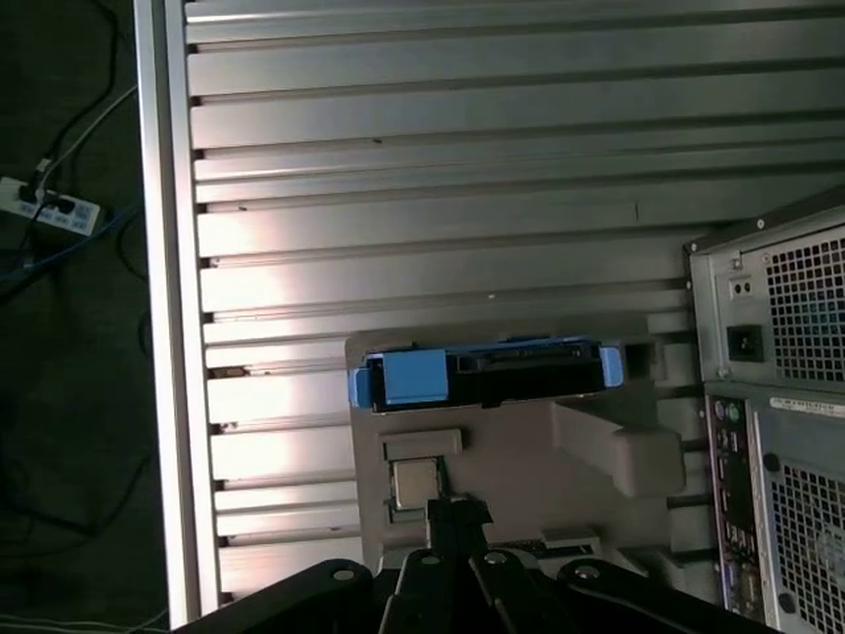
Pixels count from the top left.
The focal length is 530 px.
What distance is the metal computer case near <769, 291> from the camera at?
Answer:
31.8 cm
